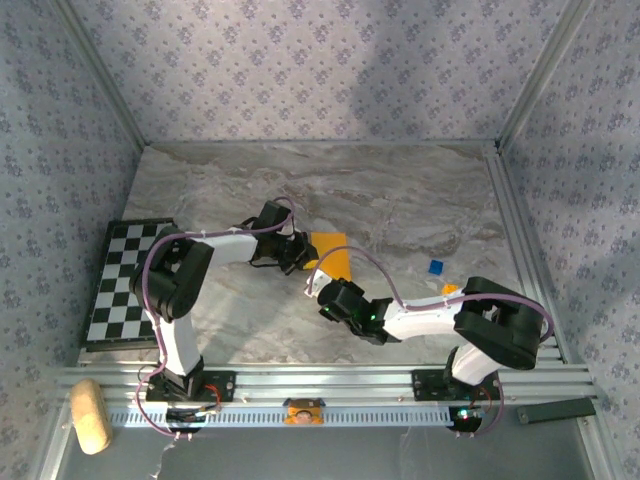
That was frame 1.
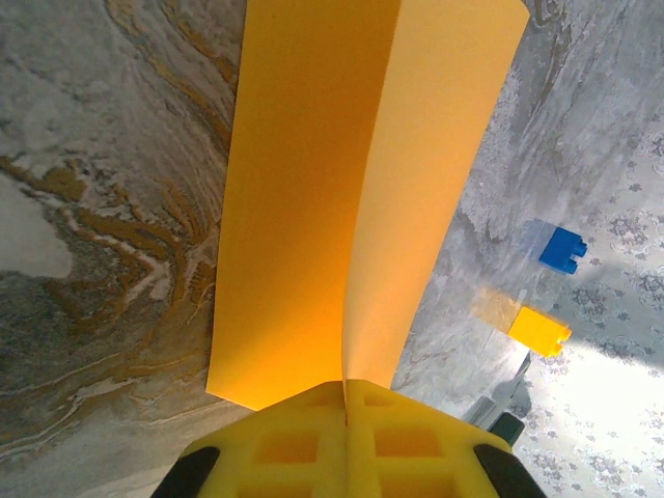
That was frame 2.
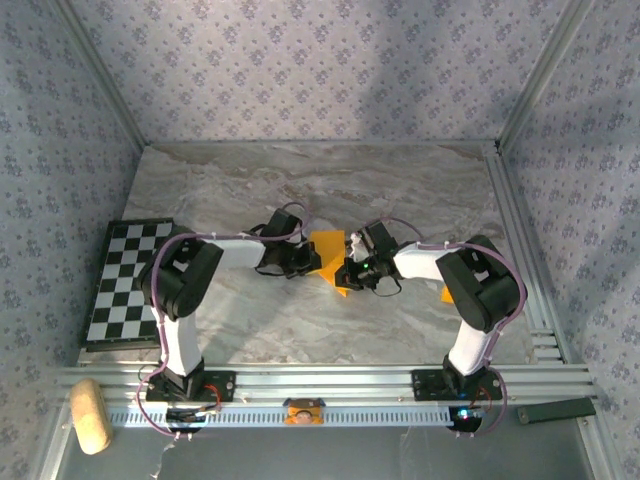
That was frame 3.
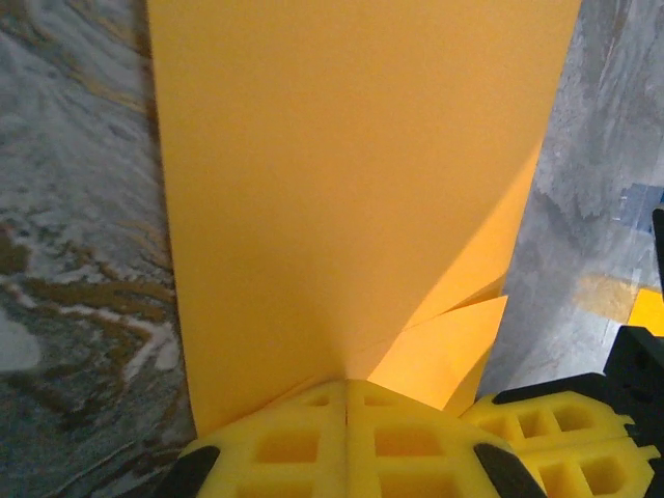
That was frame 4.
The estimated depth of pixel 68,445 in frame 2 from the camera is 7.6 cm.
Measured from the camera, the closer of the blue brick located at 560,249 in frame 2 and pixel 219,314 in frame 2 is pixel 219,314 in frame 2.
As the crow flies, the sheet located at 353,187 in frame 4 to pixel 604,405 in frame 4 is 11.2 cm.
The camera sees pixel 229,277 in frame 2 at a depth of 8.4 cm.
